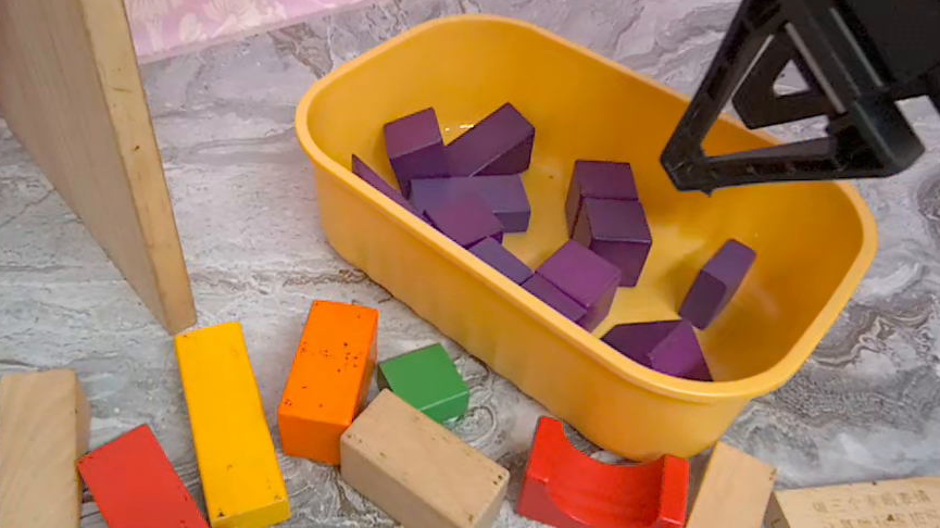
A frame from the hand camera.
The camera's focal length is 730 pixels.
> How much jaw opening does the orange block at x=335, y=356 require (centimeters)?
3.2 centimeters
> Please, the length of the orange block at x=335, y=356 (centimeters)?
6.4 centimeters
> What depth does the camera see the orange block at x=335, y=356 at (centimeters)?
30.0 centimeters
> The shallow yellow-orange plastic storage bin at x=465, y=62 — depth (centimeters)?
41.6 centimeters
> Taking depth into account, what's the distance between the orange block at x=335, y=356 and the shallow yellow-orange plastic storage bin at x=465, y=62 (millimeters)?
203 millimeters
